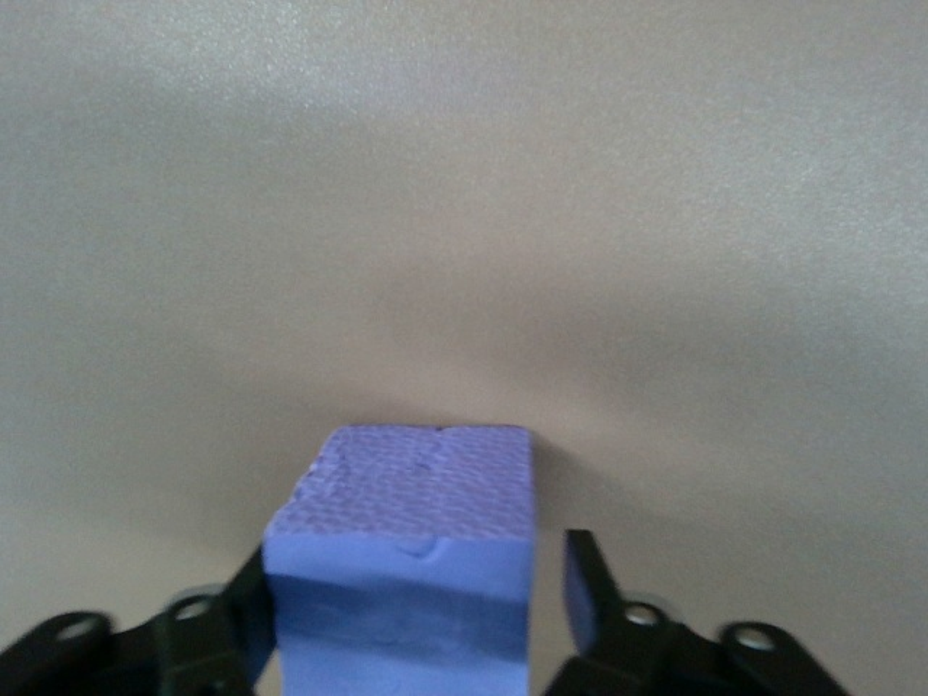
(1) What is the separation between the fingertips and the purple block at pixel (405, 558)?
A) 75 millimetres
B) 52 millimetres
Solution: B
